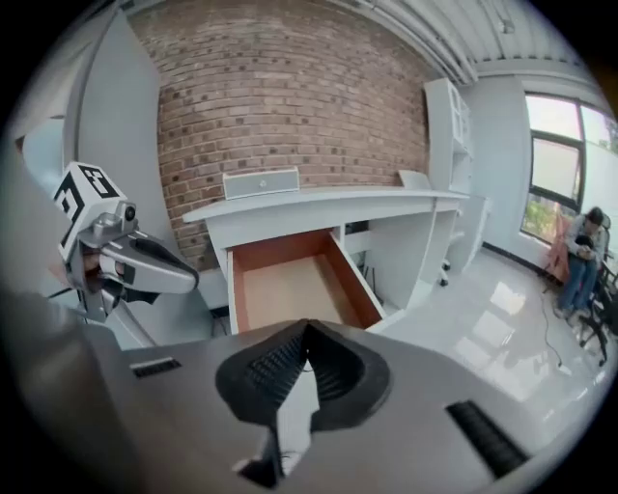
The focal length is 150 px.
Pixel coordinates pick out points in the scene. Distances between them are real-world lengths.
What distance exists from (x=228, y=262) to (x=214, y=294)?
0.739 m

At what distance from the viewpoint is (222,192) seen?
69.0cm

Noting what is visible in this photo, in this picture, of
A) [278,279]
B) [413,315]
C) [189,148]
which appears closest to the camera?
[278,279]

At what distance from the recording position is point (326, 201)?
336 mm

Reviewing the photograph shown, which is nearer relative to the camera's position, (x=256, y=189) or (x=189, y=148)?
(x=256, y=189)

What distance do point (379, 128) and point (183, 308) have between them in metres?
1.712

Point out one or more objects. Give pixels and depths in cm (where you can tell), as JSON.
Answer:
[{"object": "drawer", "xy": [289, 280], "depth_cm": 43.0}, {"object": "long white box", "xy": [261, 180], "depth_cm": 43.1}, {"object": "brick wall", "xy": [281, 86]}]

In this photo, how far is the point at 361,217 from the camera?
39.9 cm

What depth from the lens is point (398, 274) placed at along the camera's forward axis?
2.705 ft

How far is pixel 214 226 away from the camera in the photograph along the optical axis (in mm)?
271

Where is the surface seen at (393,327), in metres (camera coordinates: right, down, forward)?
(0.520, 0.479, 0.764)

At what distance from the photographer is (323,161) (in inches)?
32.49

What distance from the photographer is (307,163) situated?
2.617 feet

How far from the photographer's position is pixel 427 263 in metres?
0.894

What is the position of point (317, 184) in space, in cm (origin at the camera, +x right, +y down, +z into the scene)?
(5.1, -41.3, 87.3)

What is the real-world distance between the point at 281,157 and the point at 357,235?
682 millimetres

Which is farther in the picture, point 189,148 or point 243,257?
point 189,148

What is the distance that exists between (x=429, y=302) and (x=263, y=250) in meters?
1.206
